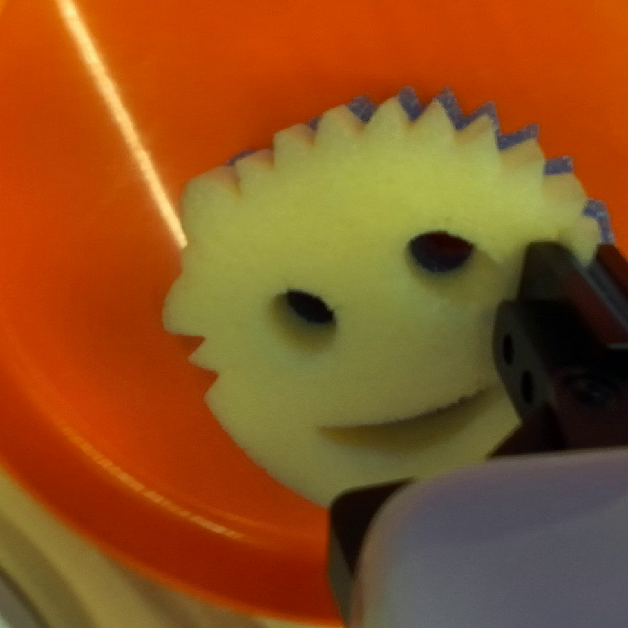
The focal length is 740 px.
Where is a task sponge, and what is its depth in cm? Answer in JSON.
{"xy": [358, 340], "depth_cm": 16.7}
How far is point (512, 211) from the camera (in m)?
0.146
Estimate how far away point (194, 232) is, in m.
0.163
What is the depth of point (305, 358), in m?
0.173
